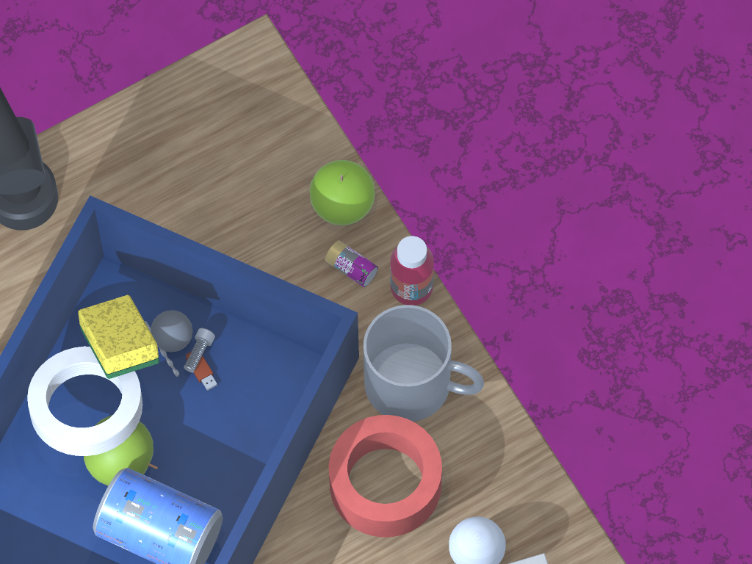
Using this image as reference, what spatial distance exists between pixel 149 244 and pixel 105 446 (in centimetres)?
22.2

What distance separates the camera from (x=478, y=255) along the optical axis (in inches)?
171.32

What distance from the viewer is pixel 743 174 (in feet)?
14.412

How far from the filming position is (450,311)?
11.746ft

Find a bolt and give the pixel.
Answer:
(199, 348)

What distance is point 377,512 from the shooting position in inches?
135.58

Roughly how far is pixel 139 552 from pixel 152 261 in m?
0.323

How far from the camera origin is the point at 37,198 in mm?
3596

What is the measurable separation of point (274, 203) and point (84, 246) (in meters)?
0.225

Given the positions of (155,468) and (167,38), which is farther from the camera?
(167,38)

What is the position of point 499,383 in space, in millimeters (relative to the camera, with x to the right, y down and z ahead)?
(127, 104, 3548)

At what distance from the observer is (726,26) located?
176.22 inches

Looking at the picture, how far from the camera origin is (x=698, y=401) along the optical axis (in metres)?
4.272

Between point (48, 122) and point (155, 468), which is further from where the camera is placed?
point (48, 122)

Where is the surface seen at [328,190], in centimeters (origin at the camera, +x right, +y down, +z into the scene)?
(-4.9, -9.4, 357.0)

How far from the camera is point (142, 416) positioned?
11.594 feet

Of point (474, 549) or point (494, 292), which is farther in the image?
point (494, 292)

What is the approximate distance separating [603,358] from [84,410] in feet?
3.132
